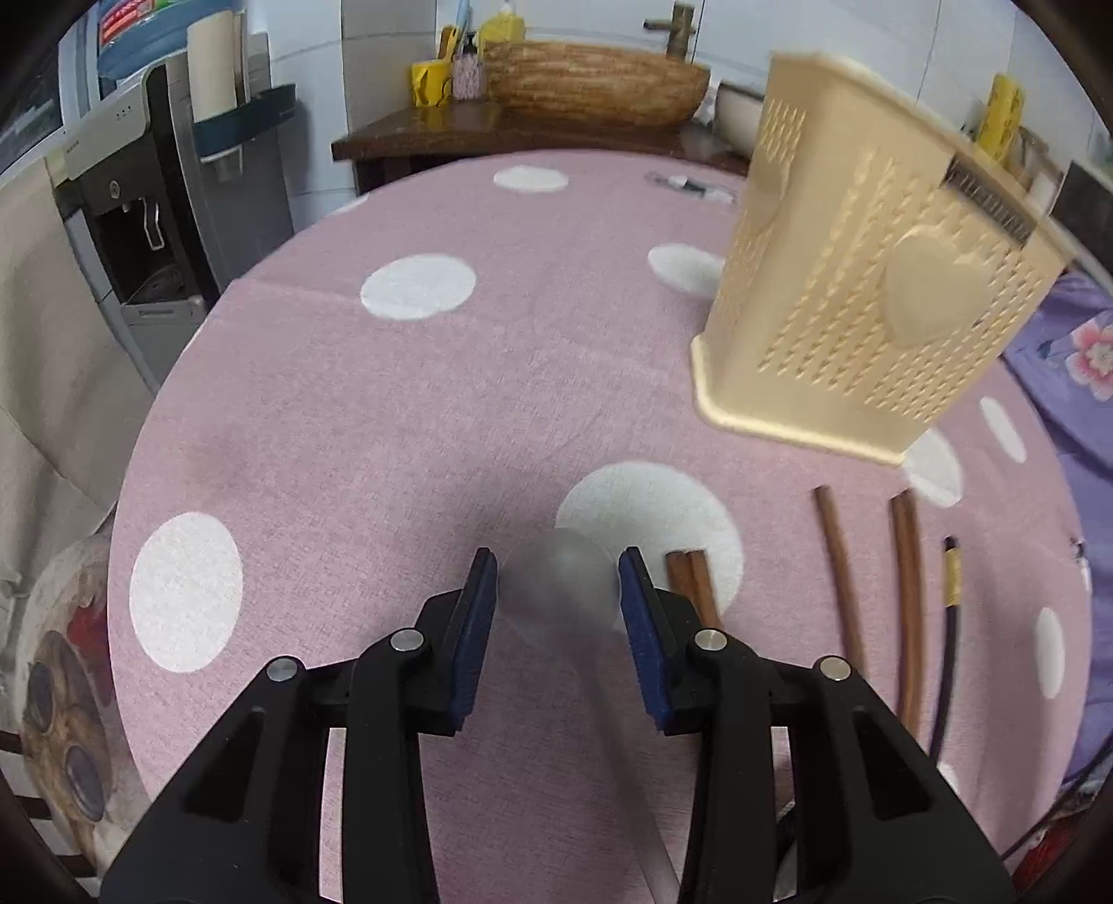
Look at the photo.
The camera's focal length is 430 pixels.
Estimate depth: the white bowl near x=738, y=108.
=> About 0.445 m.
